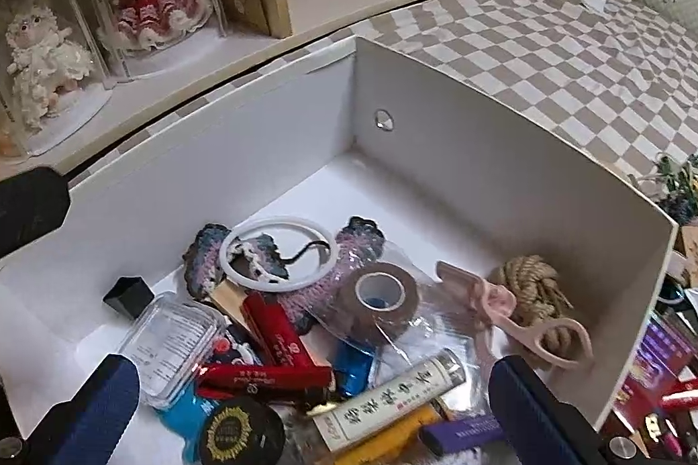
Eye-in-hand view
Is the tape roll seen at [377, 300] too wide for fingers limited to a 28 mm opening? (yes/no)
yes

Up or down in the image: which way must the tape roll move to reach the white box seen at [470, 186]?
up

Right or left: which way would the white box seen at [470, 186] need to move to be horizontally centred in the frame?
left

